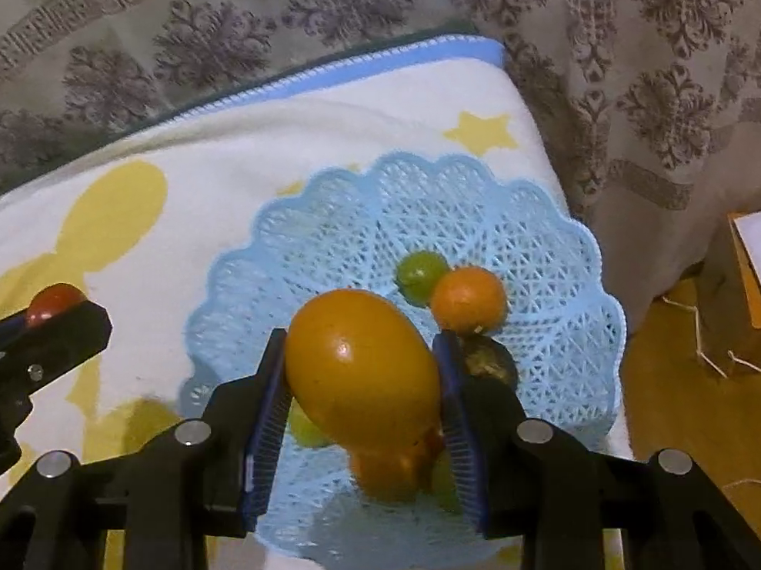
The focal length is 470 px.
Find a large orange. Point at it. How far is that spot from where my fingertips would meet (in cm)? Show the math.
Where the fingertips would meet: pixel (364, 356), depth ≈ 12.9 cm
Large orange: pixel (362, 372), depth ≈ 9.6 cm
Ahead = object depth − fingertip depth = 9.6 − 12.9 = -3.3 cm
Right of the fingertips ≈ -0.1 cm
Down from the fingertips ≈ -0.6 cm
Distance = √(ahead² + right² + down²) = √((-3.3)² + (-0.1)² + (-0.6)²) = 3.4 cm
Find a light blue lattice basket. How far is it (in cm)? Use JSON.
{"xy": [345, 233], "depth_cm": 28.3}
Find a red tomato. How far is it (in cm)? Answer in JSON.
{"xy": [55, 299], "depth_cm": 14.3}
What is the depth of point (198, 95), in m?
0.518
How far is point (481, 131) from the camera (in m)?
0.327
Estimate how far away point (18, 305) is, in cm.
38.7
